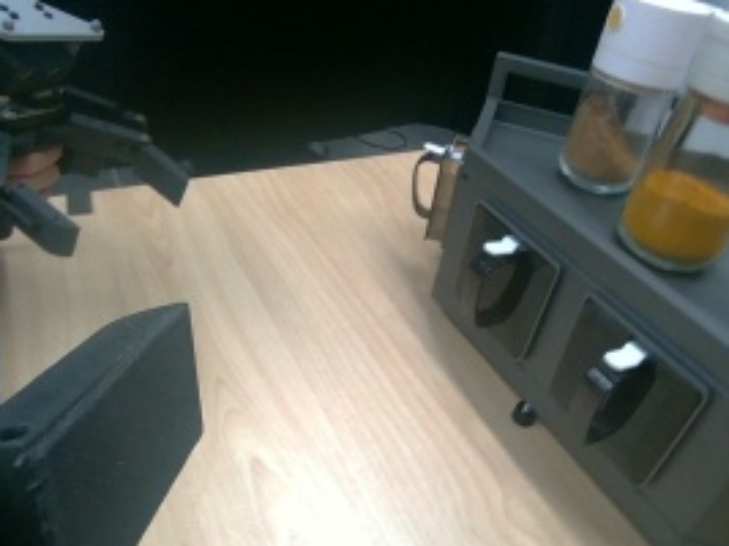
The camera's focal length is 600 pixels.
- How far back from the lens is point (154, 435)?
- approx. 85 millimeters
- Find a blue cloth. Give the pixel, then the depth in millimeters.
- The camera can't see the blue cloth from here.
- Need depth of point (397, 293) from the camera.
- approx. 513 millimeters
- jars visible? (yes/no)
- yes
